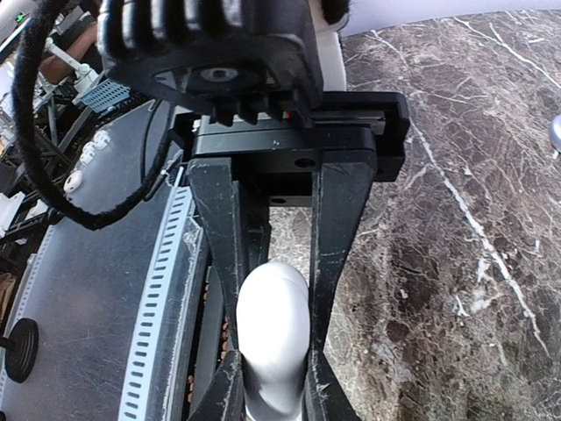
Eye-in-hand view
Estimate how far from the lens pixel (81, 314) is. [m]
Approximately 0.328 m.
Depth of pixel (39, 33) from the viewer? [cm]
The depth is 4.1 cm.
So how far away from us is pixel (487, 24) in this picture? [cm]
35.2 cm or so.
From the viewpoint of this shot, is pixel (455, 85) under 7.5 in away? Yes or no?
No.
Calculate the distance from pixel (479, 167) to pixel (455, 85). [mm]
About 137 mm.
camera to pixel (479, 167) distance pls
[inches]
Around 9.2 in.
